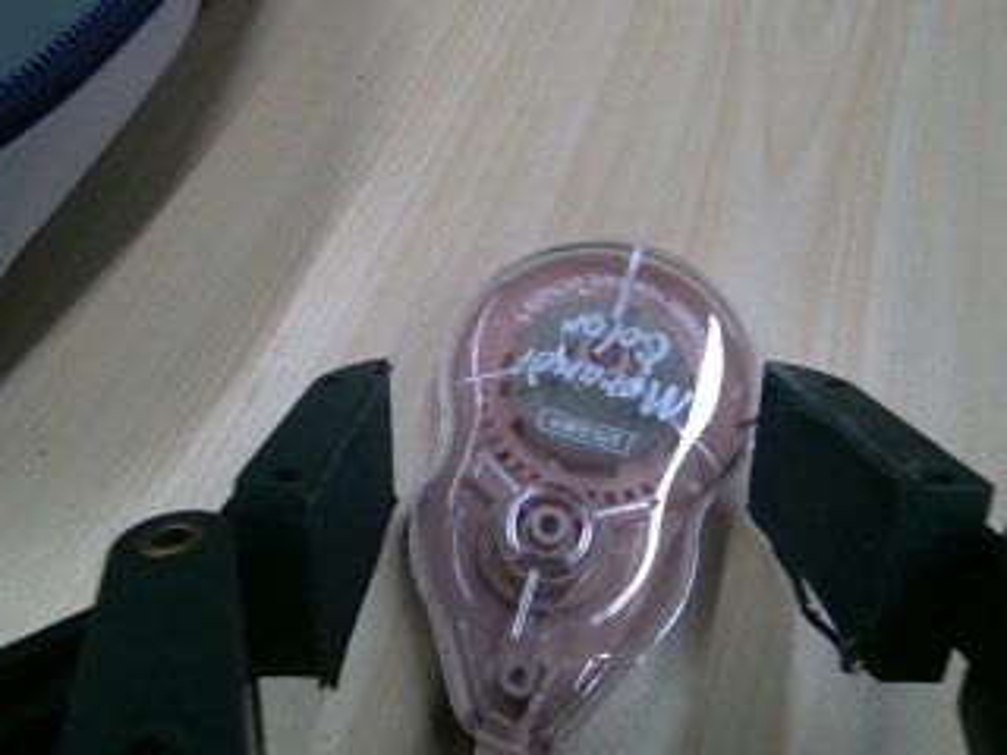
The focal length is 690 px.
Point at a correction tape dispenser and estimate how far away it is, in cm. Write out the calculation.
Pixel: (596, 375)
Opposite edges: (429, 472), (700, 526)
Span in pixels = sqrt((700 - 429)^2 + (526 - 472)^2) = 276 px
Real span ≈ 3.7 cm
Depth = focal length * real span / span in pixels = 690 * 3.7 / 276 = 9.2 cm
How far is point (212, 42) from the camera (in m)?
0.172
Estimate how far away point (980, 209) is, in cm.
14.8
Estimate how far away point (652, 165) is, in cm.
15.3
